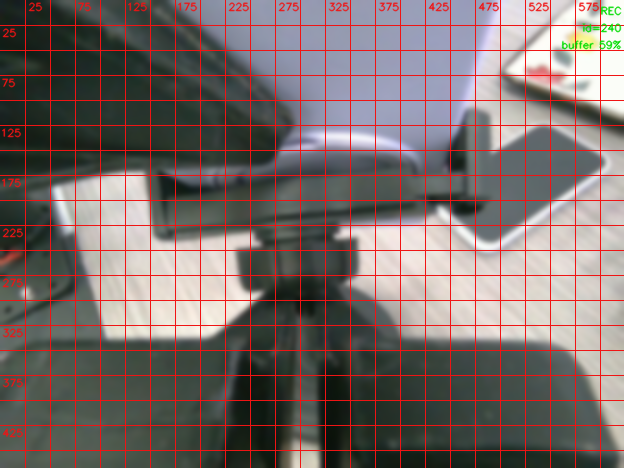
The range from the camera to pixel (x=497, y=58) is 43.5 cm.
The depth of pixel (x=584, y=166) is 32.5 cm.
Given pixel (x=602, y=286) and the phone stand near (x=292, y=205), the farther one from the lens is pixel (x=602, y=286).
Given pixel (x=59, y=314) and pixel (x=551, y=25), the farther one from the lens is pixel (x=551, y=25).
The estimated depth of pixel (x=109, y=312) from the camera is 32.3 cm.
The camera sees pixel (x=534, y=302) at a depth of 27.8 cm.
